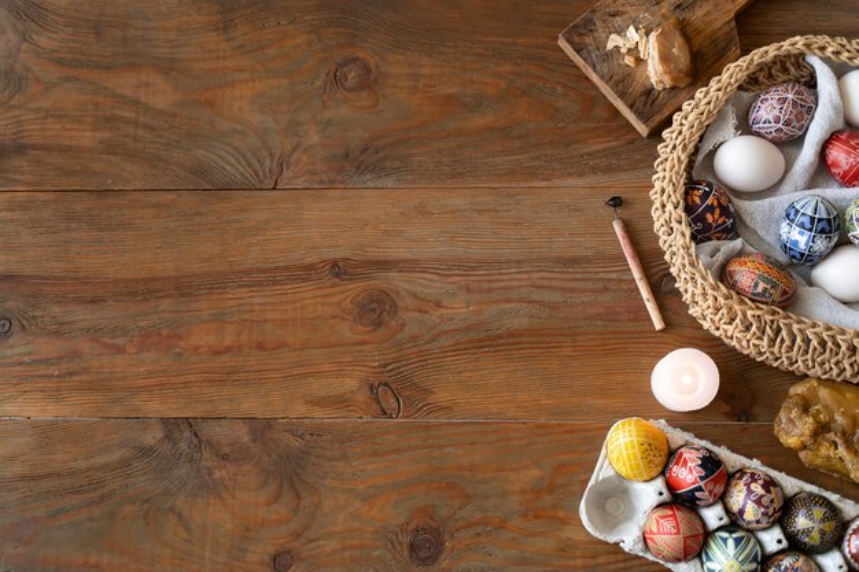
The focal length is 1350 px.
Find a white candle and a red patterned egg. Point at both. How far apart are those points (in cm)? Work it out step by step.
White candle: at (685, 380), depth: about 106.4 cm
Red patterned egg: at (759, 279), depth: about 104.0 cm
Difference in the image plane: about 9.6 cm
Depth difference = 106.4 - 104.0 = 2.4 cm
Distance = sqrt(difference in the image plane^2 + depth difference^2) = sqrt(9.6^2 + 2.4^2) = 9.9 cm
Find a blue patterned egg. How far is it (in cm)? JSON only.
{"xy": [810, 229], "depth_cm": 104.2}
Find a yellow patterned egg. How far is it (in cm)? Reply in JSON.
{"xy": [637, 449], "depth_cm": 102.4}
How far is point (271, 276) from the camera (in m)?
1.14
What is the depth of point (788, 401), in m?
1.07
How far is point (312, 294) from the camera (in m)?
1.13
